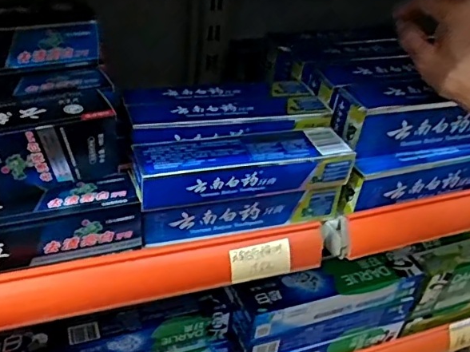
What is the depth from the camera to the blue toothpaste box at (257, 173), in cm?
40.4
